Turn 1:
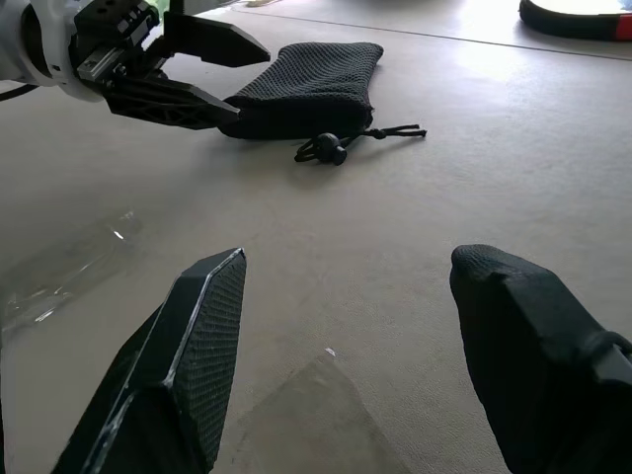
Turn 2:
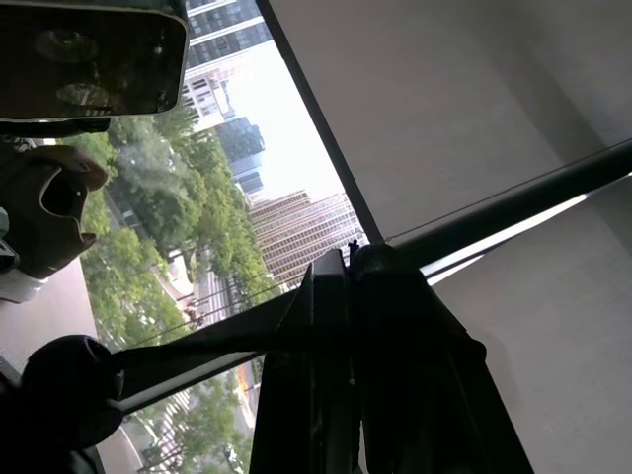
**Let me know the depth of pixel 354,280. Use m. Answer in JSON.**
{"value_m": 0.079}

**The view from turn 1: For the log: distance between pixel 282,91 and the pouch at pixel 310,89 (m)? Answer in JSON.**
{"value_m": 0.023}

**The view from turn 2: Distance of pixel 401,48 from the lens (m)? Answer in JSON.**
{"value_m": 0.771}

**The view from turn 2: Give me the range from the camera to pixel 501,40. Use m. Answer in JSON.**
{"value_m": 0.805}

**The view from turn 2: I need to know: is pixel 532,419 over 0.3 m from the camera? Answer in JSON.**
{"value": true}

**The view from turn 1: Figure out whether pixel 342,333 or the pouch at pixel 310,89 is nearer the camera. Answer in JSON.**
{"value": "pixel 342,333"}

